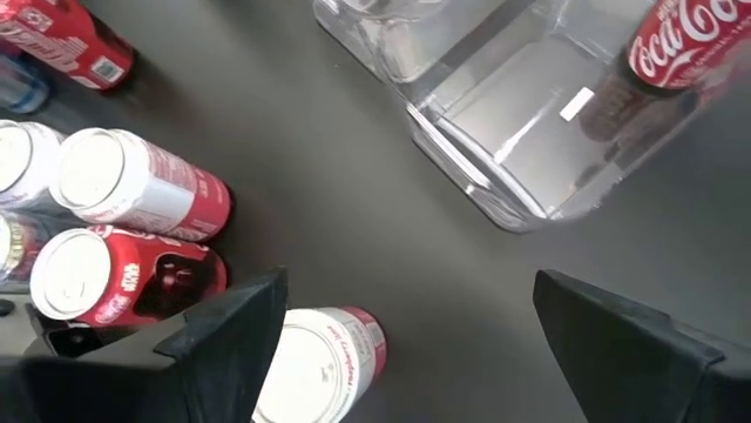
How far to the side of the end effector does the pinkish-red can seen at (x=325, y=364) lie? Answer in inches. Roughly 1.5 in left.
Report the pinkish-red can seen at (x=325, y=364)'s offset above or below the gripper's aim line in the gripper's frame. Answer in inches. In gripper coordinates, the vertical correction needed to align with the pinkish-red can seen at (x=325, y=364) is 3.5 in down.
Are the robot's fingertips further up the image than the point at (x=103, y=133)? No.
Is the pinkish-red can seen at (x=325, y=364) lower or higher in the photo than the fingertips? In the photo, the pinkish-red can seen at (x=325, y=364) appears lower than the fingertips.
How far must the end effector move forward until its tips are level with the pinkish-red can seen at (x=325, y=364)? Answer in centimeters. The pinkish-red can seen at (x=325, y=364) is 6.4 cm ahead.
